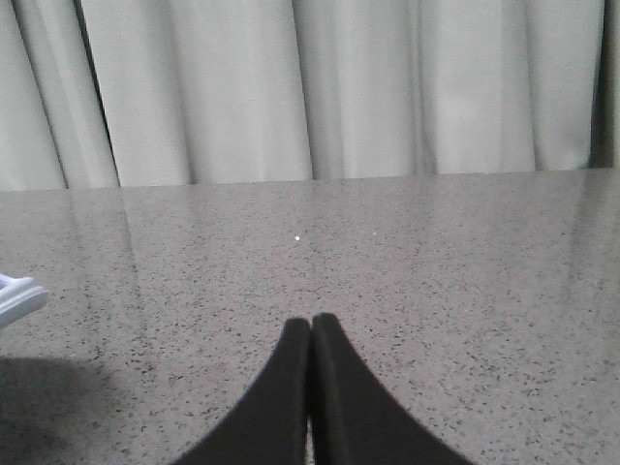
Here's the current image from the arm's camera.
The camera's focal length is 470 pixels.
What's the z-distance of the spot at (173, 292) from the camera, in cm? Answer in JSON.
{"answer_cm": 36.2}
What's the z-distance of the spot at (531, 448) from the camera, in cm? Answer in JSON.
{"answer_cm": 21.0}
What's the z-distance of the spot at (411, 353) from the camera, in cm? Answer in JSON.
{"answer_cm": 27.7}
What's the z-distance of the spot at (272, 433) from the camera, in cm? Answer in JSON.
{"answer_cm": 6.8}
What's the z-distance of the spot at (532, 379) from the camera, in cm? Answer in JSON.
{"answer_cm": 25.1}
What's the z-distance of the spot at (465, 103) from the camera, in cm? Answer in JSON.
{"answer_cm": 61.1}
